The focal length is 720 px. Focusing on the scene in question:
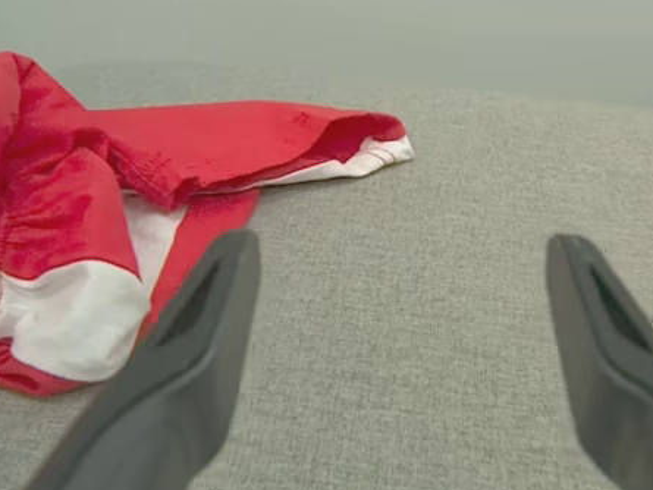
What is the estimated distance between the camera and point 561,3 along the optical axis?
0.691 m

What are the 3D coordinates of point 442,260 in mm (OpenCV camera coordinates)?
(48, 6, 290)

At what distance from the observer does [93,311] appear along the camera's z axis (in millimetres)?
228

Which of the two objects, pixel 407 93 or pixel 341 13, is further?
pixel 341 13

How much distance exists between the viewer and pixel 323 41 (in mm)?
763

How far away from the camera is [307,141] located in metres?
0.321

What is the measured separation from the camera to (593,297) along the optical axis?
88 millimetres

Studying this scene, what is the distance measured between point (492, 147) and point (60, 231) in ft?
0.729

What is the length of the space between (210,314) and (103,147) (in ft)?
0.733

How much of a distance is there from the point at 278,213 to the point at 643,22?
1.774 feet

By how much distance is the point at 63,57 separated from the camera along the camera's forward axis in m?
0.832

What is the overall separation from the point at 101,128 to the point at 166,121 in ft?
0.097

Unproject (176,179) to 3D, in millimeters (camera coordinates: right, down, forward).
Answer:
(-58, -26, 285)

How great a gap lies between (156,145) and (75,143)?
0.105 feet

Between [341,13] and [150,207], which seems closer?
[150,207]

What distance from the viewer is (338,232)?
0.999 ft

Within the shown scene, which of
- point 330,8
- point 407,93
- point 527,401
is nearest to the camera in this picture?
point 527,401

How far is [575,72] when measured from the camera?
728 millimetres

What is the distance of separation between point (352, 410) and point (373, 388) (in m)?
0.011

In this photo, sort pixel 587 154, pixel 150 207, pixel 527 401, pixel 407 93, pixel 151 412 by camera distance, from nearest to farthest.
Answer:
1. pixel 151 412
2. pixel 527 401
3. pixel 150 207
4. pixel 587 154
5. pixel 407 93

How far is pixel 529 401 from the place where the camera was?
0.233m

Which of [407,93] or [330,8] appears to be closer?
[407,93]

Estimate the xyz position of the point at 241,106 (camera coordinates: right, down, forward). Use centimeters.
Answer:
(-4.0, -6.7, 34.4)
